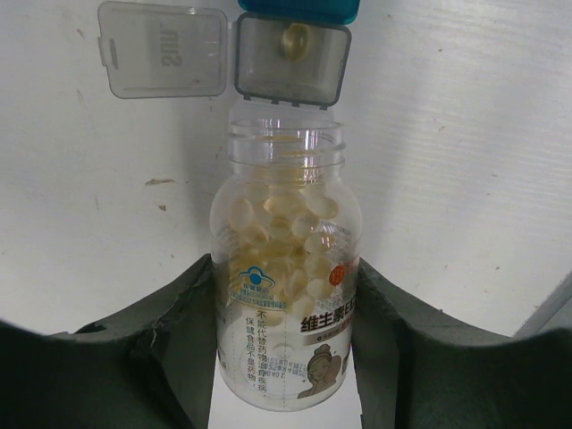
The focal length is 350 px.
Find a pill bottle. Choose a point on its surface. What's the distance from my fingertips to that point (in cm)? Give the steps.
Where the fingertips would meet: at (286, 260), depth ≈ 14.9 cm
Pill bottle: at (287, 216), depth ≈ 9.7 cm
Ahead = object depth − fingertip depth = 9.7 − 14.9 = -5.2 cm
Right of the fingertips ≈ 0.0 cm
Down from the fingertips ≈ -1.8 cm
Straight-line distance = √(ahead² + right² + down²) = √((-5.2)² + 0.0² + (-1.8)²) = 5.5 cm
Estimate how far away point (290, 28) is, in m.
0.114
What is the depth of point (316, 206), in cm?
9.9
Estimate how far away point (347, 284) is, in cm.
10.9
